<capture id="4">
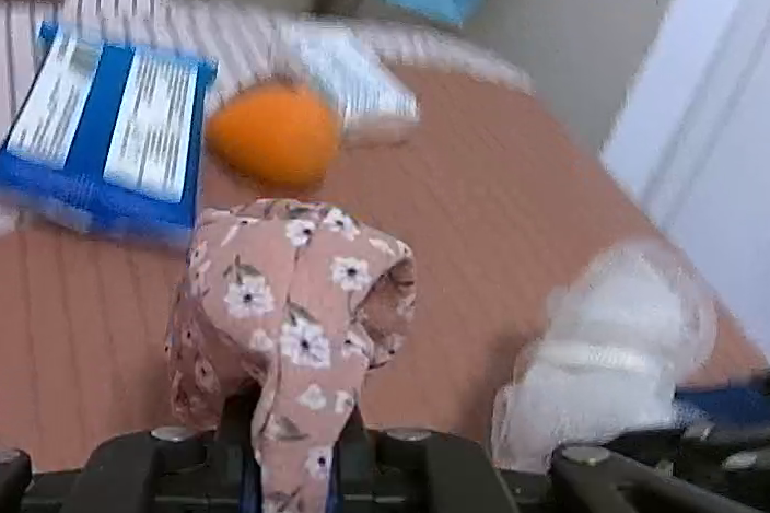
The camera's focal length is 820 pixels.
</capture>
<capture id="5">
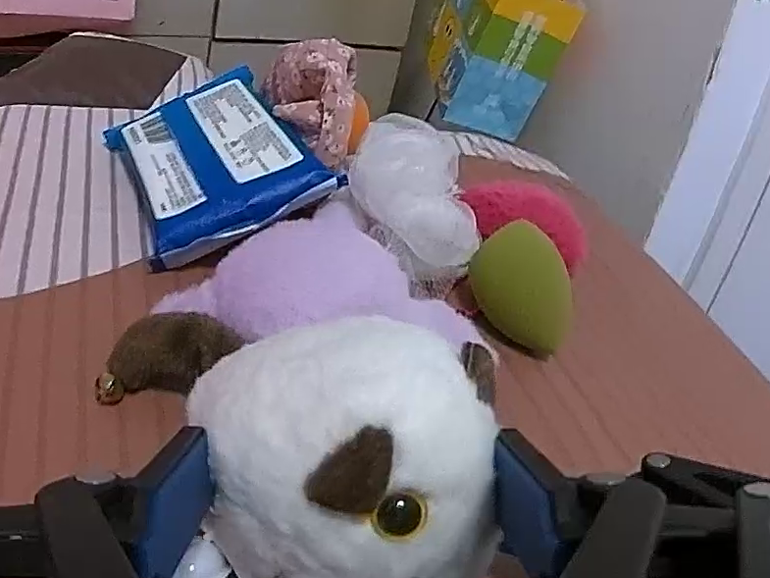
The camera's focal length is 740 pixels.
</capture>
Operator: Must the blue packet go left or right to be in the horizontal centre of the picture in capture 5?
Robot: right
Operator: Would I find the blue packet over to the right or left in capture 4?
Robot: left
